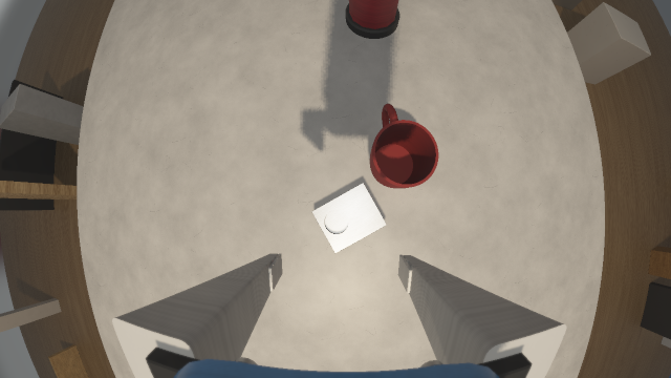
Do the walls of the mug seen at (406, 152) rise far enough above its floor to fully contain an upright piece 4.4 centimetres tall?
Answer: yes
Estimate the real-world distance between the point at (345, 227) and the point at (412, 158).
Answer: 13.5 centimetres
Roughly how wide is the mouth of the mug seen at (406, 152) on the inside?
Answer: 6.7 centimetres
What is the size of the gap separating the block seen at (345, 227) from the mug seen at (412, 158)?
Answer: 1.6 centimetres
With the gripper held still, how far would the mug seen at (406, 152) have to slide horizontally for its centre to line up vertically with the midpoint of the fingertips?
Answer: 10.5 centimetres
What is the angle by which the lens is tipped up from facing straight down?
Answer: 4°
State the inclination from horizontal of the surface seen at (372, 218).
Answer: 0°
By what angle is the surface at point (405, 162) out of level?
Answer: 0°
